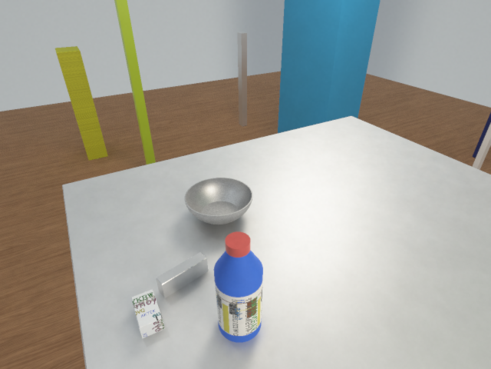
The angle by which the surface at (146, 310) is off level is 0 degrees.
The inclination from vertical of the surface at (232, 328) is 0 degrees.
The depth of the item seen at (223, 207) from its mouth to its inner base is 43mm.
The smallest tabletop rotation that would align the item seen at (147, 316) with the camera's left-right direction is 62 degrees.
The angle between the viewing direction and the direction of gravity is 58 degrees.
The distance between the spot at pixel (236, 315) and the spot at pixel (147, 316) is 130mm.
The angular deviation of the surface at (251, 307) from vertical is 0 degrees.
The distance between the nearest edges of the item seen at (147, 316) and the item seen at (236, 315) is 75mm.
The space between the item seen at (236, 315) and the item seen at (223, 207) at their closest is 157mm.
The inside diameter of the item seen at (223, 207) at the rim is 133mm.
